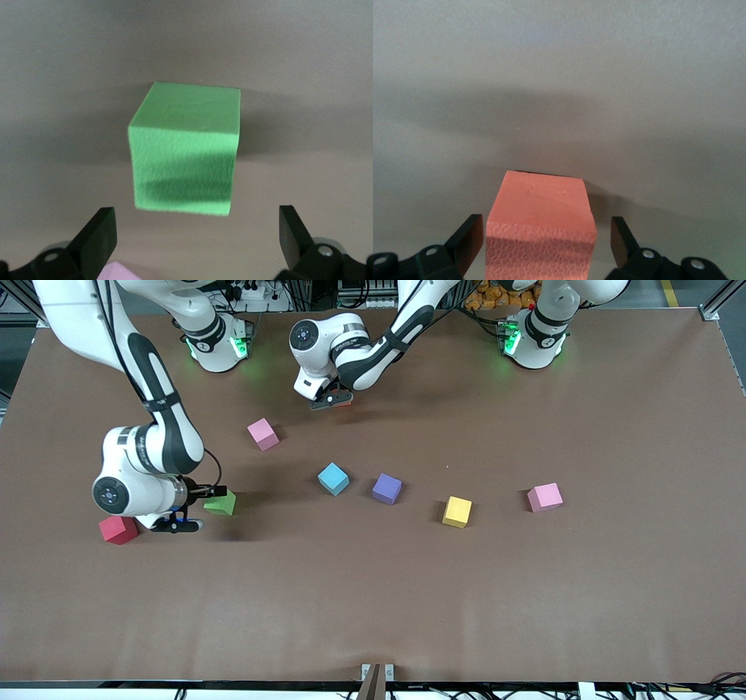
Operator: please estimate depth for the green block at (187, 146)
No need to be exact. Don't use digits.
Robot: Six inches.
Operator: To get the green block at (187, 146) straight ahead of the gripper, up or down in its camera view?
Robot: Up.
